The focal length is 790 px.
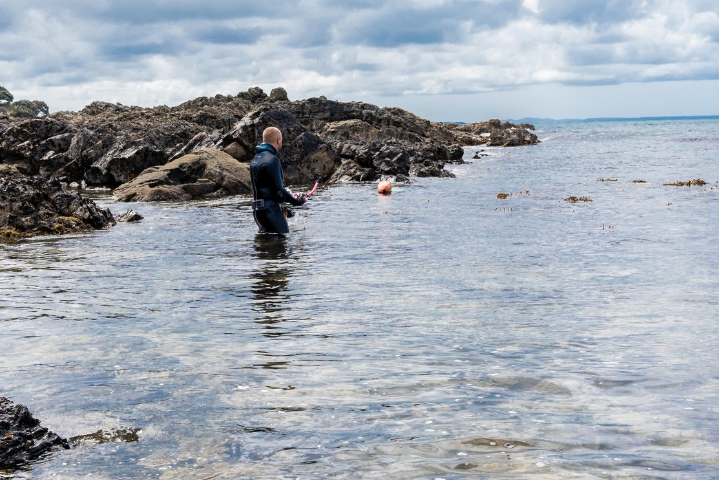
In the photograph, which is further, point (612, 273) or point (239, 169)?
point (239, 169)

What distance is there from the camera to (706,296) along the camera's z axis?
41.8 feet

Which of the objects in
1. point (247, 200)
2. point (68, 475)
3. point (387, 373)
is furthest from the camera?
point (247, 200)

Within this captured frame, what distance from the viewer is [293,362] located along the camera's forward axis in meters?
9.26

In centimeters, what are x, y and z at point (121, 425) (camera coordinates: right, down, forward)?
(-216, 168, 716)

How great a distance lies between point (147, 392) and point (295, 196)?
42.3 ft

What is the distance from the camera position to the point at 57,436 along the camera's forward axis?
6725mm

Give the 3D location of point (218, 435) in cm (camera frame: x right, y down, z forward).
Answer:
(-124, 170, 691)

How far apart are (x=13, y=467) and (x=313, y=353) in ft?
13.5

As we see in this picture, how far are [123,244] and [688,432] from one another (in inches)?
650

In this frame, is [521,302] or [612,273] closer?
[521,302]

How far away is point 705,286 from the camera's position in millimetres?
13629

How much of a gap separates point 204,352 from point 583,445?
16.2 ft

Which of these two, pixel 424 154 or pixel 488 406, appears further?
pixel 424 154

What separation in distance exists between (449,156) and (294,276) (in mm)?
47080

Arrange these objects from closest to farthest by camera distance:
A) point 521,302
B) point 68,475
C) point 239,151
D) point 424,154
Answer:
point 68,475 → point 521,302 → point 239,151 → point 424,154

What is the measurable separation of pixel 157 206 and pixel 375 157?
17728 millimetres

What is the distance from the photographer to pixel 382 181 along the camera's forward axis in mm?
37114

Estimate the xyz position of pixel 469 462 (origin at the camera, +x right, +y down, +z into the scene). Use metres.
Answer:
(0.87, 1.75, 6.26)

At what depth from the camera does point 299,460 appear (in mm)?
6346

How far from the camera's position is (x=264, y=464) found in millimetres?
6294

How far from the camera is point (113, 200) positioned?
113 feet

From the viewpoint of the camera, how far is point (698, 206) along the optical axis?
93.5ft
